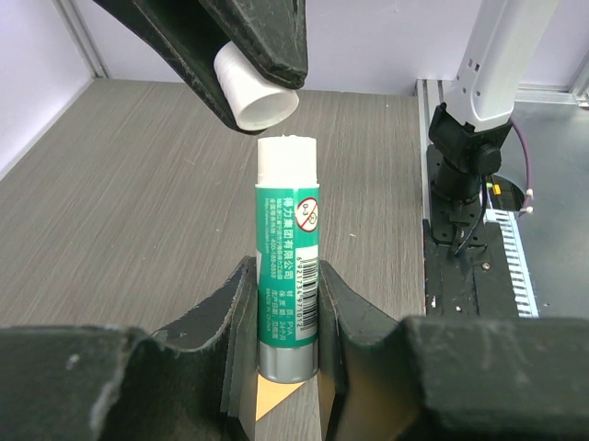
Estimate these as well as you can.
- point (231, 232) or point (208, 309) in front: Point (208, 309).
- distance camera to point (512, 94): 37.9 cm.
- lens-to-point (459, 206) distance: 50.8 cm.
- Euclidean point (231, 232)–point (459, 206): 32.6 cm.
- point (201, 392) observed depth: 5.5 cm.
- depth order point (418, 93) vs point (504, 118) - farther: Point (418, 93).
- Euclidean point (512, 94)–point (201, 392): 43.7 cm.
